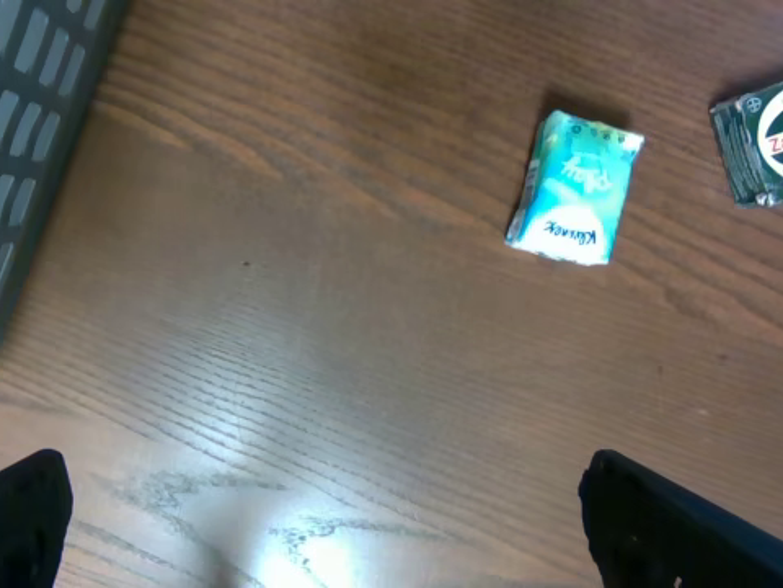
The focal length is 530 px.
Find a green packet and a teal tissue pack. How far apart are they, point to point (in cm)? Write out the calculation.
Green packet: at (775, 123), depth ≈ 28.5 cm
Teal tissue pack: at (586, 152), depth ≈ 28.2 cm
Offset across the image ≈ 10.7 cm
Depth offset = 28.5 − 28.2 = 0.3 cm
Distance = √(offset across the image² + depth offset²) = √(10.7² + 0.3²) = 10.7 cm
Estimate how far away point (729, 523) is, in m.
0.067
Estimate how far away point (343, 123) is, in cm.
31.7
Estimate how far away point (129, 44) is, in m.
0.317
